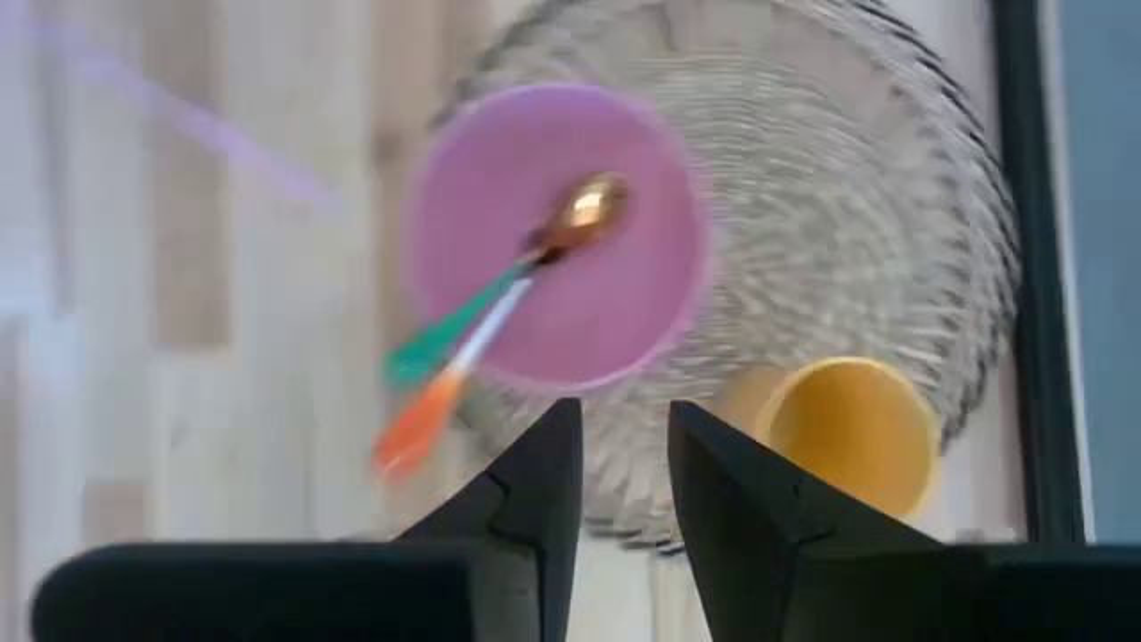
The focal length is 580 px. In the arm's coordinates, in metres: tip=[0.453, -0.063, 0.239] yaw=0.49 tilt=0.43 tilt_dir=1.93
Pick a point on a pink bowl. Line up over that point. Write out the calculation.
Pink bowl: pixel (544, 134)
Going straight down, the gripper lands at: (571, 383)
Gap right in the picture ≈ -0.015 m
Gap up in the picture ≈ 0.129 m
Picture right, in the arm's axes = (cos(yaw), sin(yaw)) = (cos(0.49), sin(0.49)) = (0.882, 0.471)
Picture up, in the arm's axes = (-sin(yaw), cos(yaw)) = (-0.471, 0.882)
Move = gap right × picture right + gap up × picture up = -0.015 × (0.882, 0.471) + 0.129 × (-0.471, 0.882) = (-0.074, 0.107) m
New position = tip + move = (0.453, -0.063) + (-0.074, 0.107) = (0.379, 0.044) m
Length of the move = √((-0.074)² + 0.107²) = 0.130 m
Lined up to begin with (within 0.02 m)? 0.130 ≥ 0.02, so no
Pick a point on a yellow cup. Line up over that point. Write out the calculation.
Yellow cup: pixel (838, 412)
Going straight down, the gripper lands at: (571, 383)
Gap right in the picture ≈ 0.134 m
Gap up in the picture ≈ -0.015 m
Picture right, in the arm's axes = (cos(yaw), sin(yaw)) = (cos(0.49), sin(0.49)) = (0.882, 0.471)
Picture up, in the arm's axes = (-sin(yaw), cos(yaw)) = (-0.471, 0.882)
Move = gap right × picture right + gap up × picture up = 0.134 × (0.882, 0.471) + (-0.015) × (-0.471, 0.882) = (0.125, 0.050) m
New position = tip + move = (0.453, -0.063) + (0.125, 0.050) = (0.578, -0.013) m
Length of the move = √(0.125² + 0.050²) = 0.135 m
Lined up to begin with (within 0.02 m)? 0.135 ≥ 0.02, so no
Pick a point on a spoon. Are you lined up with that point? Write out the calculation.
Spoon: pixel (592, 211)
Going straight down, the gripper lands at: (571, 383)
Gap right in the picture ≈ 0.013 m
Gap up in the picture ≈ 0.094 m
Picture right, in the arm's axes = (cos(yaw), sin(yaw)) = (cos(0.49), sin(0.49)) = (0.882, 0.471)
Picture up, in the arm's axes = (-sin(yaw), cos(yaw)) = (-0.471, 0.882)
Move = gap right × picture right + gap up × picture up = 0.013 × (0.882, 0.471) + 0.094 × (-0.471, 0.882) = (-0.033, 0.089) m
New position = tip + move = (0.453, -0.063) + (-0.033, 0.089) = (0.420, 0.026) m
Length of the move = √((-0.033)² + 0.089²) = 0.095 m
Lined up (within 0.02 m)? 0.095 ≥ 0.02, so no
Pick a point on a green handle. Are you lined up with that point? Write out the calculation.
Green handle: pixel (414, 362)
Going straight down, the gripper lands at: (571, 383)
Gap right in the picture ≈ -0.075 m
Gap up in the picture ≈ 0.010 m
Picture right, in the arm's axes = (cos(yaw), sin(yaw)) = (cos(0.49), sin(0.49)) = (0.882, 0.471)
Picture up, in the arm's axes = (-sin(yaw), cos(yaw)) = (-0.471, 0.882)
Move = gap right × picture right + gap up × picture up = -0.075 × (0.882, 0.471) + 0.010 × (-0.471, 0.882) = (-0.071, -0.027) m
New position = tip + move = (0.453, -0.063) + (-0.071, -0.027) = (0.382, -0.090) m
Length of the move = √((-0.071)² + (-0.027)²) = 0.076 m
Lined up (within 0.02 m)? 0.076 ≥ 0.02, so no
